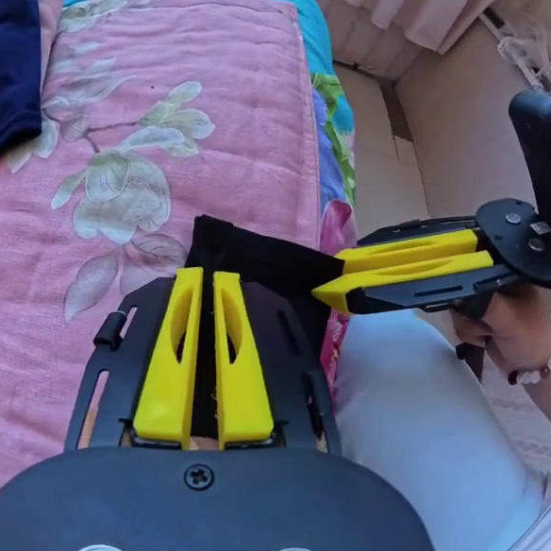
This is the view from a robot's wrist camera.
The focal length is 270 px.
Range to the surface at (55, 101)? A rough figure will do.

roughly 16 cm

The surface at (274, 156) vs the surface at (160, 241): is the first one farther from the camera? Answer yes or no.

yes

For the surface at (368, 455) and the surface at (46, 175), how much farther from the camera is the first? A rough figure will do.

roughly 6 cm

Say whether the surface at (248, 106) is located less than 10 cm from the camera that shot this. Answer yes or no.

no

